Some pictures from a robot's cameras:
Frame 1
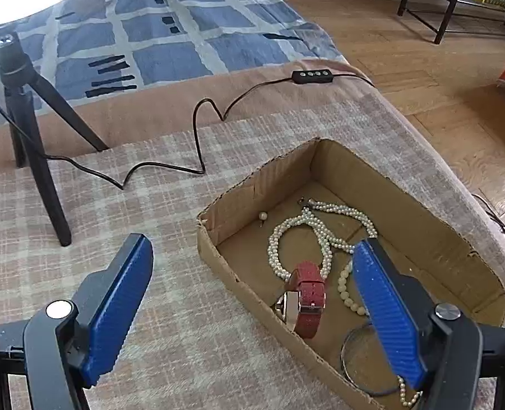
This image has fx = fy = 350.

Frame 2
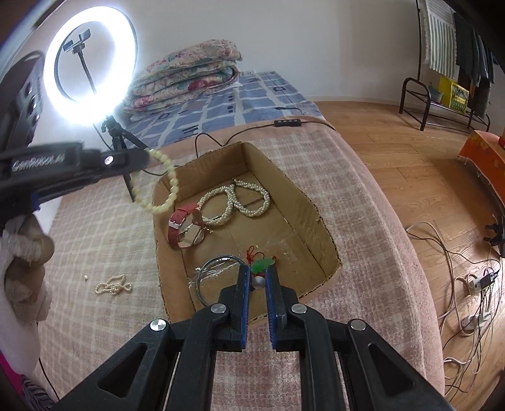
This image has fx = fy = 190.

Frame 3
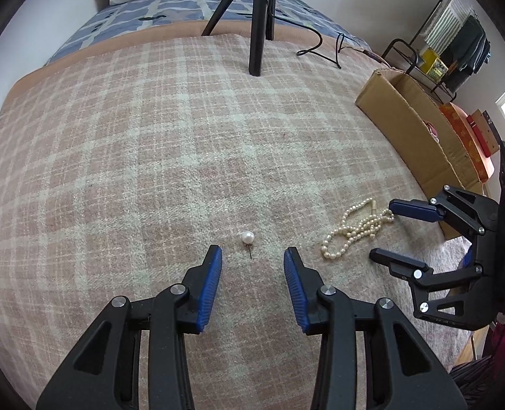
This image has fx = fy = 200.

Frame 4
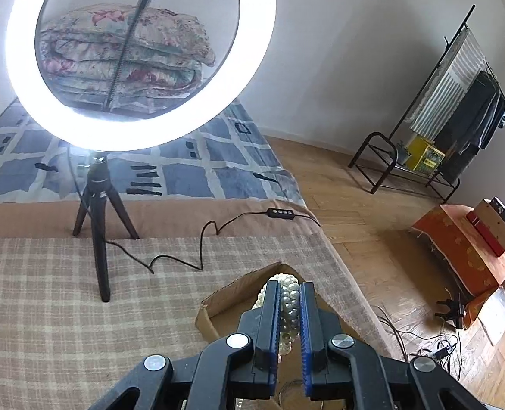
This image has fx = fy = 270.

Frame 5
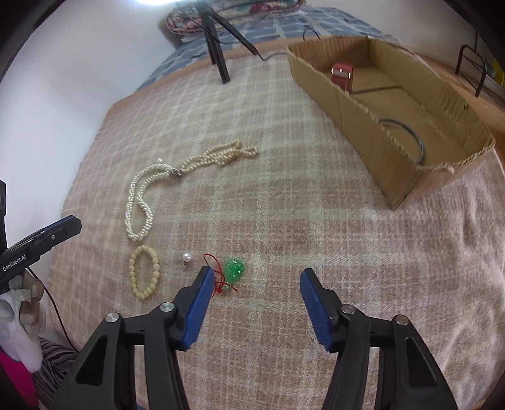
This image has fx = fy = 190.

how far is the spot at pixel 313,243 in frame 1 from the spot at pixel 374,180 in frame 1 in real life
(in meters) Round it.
0.09
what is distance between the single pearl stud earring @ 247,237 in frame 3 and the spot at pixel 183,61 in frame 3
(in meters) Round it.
0.22
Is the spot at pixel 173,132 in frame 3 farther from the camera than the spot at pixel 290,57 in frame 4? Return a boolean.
false
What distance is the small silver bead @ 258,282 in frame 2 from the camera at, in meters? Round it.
0.14
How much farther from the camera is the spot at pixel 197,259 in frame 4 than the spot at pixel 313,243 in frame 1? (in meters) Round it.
0.11
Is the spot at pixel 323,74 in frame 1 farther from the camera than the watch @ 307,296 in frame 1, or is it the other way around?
spot at pixel 323,74 in frame 1
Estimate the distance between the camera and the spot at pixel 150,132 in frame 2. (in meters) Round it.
0.68
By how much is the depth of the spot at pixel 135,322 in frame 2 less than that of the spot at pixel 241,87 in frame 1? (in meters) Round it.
0.28
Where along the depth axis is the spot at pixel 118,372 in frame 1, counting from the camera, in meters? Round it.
0.25
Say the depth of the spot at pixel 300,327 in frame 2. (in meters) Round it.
0.07
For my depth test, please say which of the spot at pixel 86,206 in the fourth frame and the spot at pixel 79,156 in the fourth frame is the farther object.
spot at pixel 79,156 in the fourth frame
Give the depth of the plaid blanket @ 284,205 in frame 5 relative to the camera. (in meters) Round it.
0.17
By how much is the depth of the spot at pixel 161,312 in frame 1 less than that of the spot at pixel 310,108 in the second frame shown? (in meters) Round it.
0.26
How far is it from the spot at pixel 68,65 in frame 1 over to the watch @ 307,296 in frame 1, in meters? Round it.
0.54
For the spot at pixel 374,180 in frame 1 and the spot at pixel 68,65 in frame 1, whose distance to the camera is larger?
spot at pixel 68,65 in frame 1
